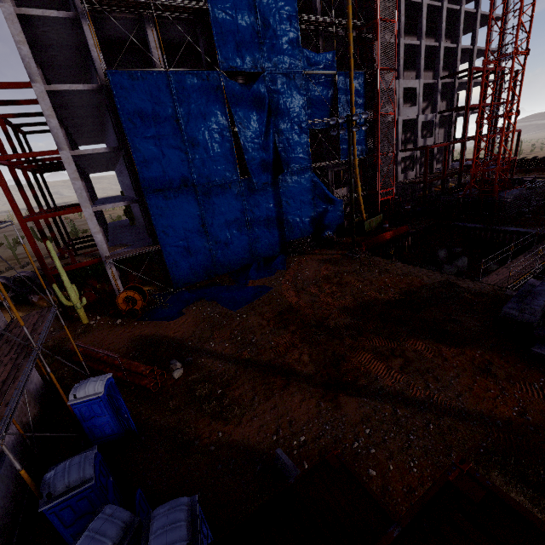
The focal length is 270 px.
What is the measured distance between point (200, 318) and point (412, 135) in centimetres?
4321

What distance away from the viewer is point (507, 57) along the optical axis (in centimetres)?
2648

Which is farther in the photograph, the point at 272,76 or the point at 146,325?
the point at 272,76

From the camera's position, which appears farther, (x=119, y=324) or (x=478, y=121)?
(x=478, y=121)

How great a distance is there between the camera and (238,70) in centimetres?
2173

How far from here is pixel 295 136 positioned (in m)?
25.8

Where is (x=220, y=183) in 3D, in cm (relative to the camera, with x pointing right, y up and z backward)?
(-440, 760, -2328)

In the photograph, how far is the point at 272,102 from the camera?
2381cm

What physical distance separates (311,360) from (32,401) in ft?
39.8

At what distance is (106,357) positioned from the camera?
14.0m

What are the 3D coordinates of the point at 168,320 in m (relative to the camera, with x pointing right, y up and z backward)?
(-7.15, -3.30, -18.69)

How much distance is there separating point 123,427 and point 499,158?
38019 millimetres

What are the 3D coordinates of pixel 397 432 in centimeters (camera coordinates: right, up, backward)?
(417, -534, -912)

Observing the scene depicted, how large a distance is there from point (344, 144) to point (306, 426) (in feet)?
90.9

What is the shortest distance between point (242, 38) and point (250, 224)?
1443cm

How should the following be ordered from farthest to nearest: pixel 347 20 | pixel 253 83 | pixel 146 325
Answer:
pixel 347 20 → pixel 253 83 → pixel 146 325

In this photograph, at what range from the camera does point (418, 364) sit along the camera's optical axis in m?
11.9

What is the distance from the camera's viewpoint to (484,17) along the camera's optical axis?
39.1 meters

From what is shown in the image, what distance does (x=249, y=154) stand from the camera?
2358 centimetres

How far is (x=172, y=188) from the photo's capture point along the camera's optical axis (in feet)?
70.4

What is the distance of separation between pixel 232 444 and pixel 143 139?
2026 cm

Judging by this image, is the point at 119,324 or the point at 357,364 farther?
the point at 119,324

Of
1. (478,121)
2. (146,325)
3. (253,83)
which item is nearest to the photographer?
(146,325)
